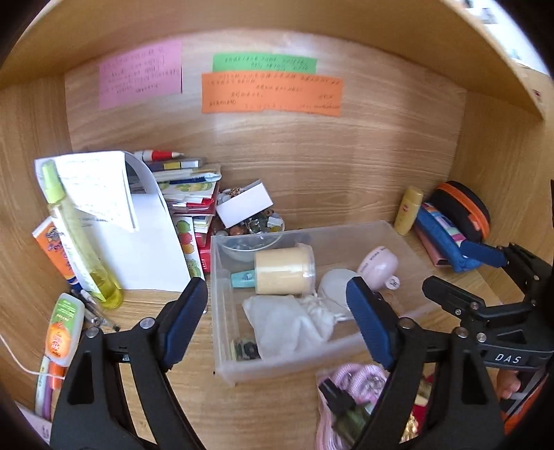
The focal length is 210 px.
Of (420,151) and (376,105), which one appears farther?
(420,151)

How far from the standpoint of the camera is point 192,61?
0.694 feet

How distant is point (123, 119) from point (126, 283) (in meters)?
0.251

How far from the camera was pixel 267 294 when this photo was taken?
236 millimetres

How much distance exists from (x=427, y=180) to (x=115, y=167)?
52.9 centimetres

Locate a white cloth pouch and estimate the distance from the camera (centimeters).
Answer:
(291, 322), 18.3 centimeters

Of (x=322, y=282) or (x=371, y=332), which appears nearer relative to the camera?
(x=371, y=332)

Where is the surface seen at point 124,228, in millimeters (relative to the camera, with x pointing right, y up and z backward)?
(-132, -3, -150)

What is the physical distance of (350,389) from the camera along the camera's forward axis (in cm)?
15.2

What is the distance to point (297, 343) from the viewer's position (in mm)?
172

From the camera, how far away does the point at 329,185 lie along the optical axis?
361 mm

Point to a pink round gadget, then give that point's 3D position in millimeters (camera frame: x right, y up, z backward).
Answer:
(377, 267), at (129, -55, -251)

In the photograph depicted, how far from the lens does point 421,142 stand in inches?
13.03

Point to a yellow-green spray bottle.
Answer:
(79, 239)

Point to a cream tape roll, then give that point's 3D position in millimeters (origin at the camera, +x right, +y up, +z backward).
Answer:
(284, 270), at (7, -51, -231)

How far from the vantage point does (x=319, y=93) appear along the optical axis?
0.270 meters

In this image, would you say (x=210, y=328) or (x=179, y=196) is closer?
(x=179, y=196)

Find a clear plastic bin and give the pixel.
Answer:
(221, 312)

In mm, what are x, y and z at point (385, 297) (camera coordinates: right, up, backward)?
(156, -105, -267)

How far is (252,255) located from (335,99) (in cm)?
26.3

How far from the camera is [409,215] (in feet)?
1.195

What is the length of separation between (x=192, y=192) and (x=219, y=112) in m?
0.136

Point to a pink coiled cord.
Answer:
(349, 381)
